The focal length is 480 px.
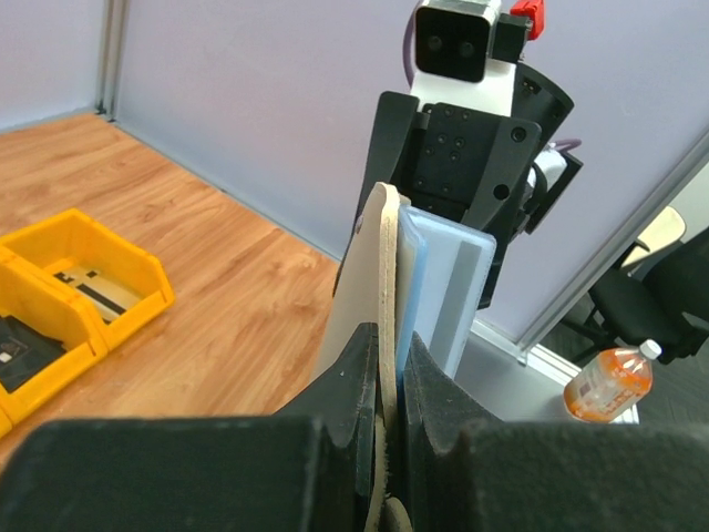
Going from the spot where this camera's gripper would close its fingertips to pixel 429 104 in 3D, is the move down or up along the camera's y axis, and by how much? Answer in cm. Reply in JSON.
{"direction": "up", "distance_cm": 10.9}

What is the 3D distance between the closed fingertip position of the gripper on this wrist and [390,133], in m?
0.137

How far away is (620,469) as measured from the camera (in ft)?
0.100

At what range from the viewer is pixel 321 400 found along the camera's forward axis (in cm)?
8.5

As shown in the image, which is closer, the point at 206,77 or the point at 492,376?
the point at 492,376

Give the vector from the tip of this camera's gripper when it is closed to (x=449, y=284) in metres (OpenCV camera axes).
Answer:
(0.026, -0.013, 0.039)

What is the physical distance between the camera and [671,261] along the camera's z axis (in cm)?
239.9

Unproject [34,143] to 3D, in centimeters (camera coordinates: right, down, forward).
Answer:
(-54.8, -21.0, 86.8)

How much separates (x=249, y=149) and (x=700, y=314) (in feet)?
7.397

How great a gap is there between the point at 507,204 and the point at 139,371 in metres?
0.549

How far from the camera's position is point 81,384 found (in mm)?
589

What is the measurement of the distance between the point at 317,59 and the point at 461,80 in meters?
0.668

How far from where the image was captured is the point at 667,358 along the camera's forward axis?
2264 millimetres

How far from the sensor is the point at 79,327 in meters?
0.577

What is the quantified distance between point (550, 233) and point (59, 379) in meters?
0.776

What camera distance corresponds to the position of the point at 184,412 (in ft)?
2.004

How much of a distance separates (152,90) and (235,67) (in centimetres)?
21.0

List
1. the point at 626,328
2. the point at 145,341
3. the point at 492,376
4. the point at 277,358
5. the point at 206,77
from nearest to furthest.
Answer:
the point at 145,341
the point at 277,358
the point at 492,376
the point at 206,77
the point at 626,328

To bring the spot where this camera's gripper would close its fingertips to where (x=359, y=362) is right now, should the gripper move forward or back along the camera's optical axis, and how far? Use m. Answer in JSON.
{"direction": "back", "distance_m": 0.044}

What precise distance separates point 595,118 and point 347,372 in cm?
79.6

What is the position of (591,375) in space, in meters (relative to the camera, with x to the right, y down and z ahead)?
(0.445, 0.206, 0.860)

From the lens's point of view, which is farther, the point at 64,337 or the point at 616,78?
the point at 616,78

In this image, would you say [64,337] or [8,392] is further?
[64,337]

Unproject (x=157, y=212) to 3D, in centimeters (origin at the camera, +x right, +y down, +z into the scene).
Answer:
(-34.0, -9.3, 86.3)

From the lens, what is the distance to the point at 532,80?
11.87 inches

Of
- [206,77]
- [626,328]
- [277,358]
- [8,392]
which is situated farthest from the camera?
[626,328]

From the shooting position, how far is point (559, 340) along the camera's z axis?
2589 mm
